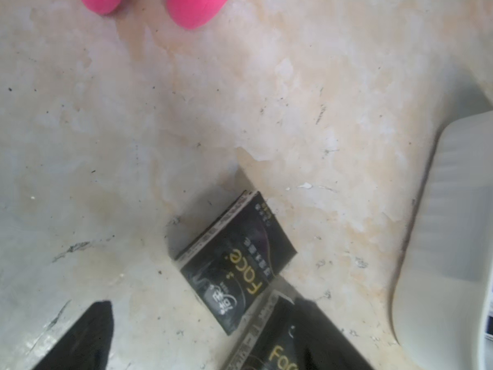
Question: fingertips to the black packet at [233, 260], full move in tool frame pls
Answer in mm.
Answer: In the end effector's own frame, reaching the black packet at [233, 260] takes a move of 13 millimeters right, 27 millimeters down and 49 millimeters forward.

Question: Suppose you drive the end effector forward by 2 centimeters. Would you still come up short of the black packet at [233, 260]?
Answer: Yes

